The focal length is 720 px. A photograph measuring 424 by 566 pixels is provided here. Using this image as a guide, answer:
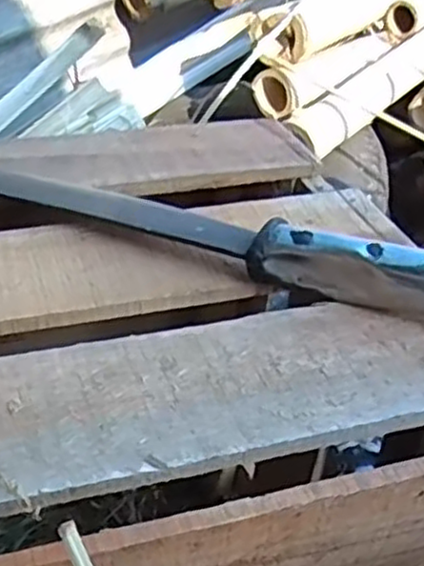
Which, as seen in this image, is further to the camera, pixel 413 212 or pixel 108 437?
pixel 413 212

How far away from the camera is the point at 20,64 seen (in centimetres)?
107.3

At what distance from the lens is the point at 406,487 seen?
1.065 ft

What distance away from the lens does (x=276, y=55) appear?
88.2cm

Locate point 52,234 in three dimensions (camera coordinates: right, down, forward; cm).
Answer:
(-9.4, -2.8, 42.9)

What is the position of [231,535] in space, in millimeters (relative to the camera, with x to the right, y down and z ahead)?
(8, 108, 301)

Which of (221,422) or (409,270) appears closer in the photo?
(221,422)

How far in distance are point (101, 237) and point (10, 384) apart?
0.449 feet

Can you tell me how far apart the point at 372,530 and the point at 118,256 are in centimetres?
20.2

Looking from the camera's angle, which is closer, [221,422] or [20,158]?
[221,422]

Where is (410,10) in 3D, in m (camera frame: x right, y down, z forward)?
(0.253, -0.345, 1.009)

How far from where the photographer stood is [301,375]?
1.111 ft

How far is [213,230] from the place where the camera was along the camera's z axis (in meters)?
0.41

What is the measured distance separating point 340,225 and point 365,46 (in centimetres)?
59.7

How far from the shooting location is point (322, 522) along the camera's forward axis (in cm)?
31.7

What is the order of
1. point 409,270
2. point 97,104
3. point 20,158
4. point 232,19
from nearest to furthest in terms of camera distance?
point 409,270 < point 20,158 < point 97,104 < point 232,19

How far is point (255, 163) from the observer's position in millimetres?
527

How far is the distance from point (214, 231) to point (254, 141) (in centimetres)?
16.6

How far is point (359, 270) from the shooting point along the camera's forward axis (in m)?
0.37

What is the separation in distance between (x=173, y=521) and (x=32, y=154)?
0.998 feet

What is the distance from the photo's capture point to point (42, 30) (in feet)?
3.56

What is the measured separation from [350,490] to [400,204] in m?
0.92

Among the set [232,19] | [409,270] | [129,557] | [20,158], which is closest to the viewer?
[129,557]
